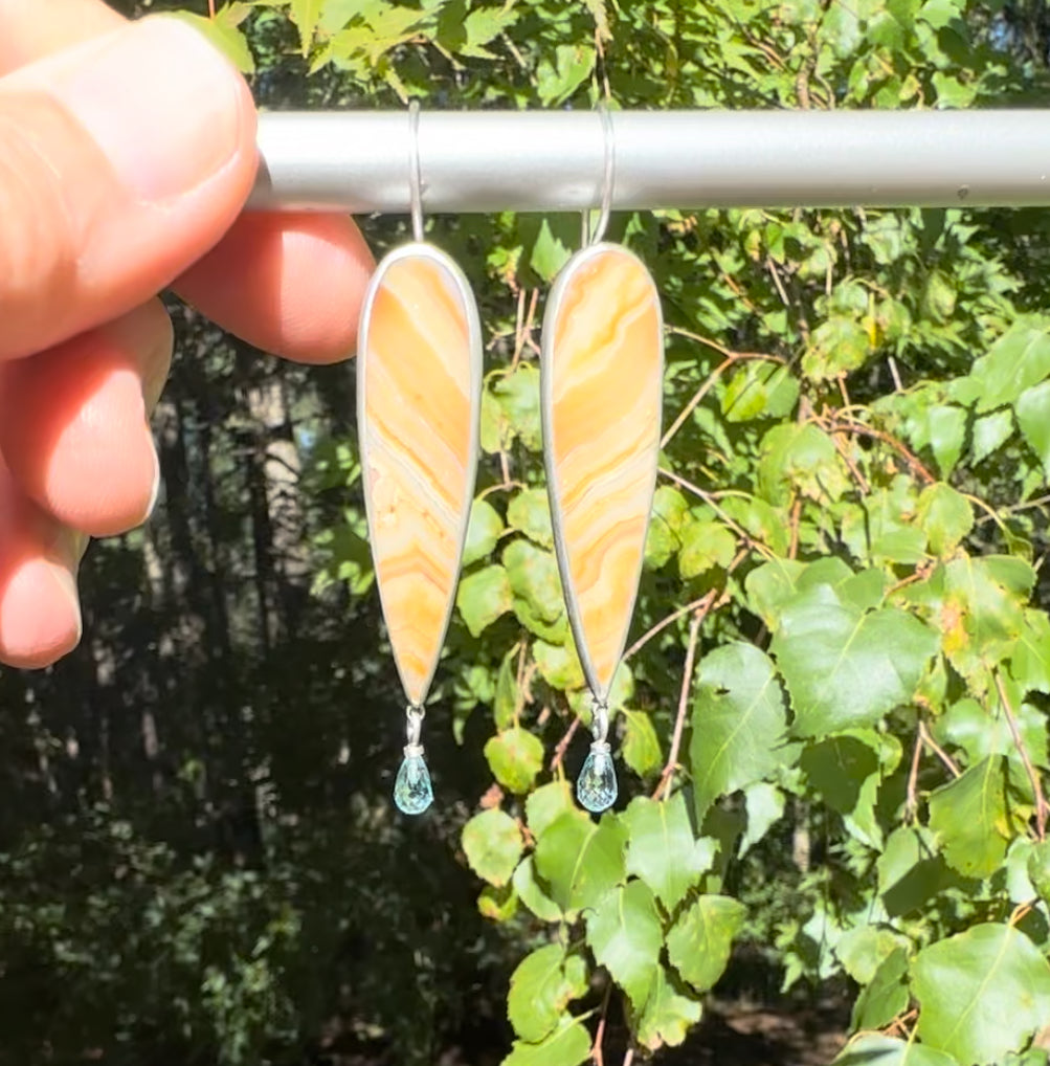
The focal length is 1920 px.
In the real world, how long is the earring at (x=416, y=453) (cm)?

7.1 centimeters

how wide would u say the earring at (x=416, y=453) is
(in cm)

1.1 centimeters

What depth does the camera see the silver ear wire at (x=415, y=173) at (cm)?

18.5 centimeters

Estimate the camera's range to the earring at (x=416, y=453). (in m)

0.193 meters

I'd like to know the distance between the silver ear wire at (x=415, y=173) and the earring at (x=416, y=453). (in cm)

2.8 centimeters

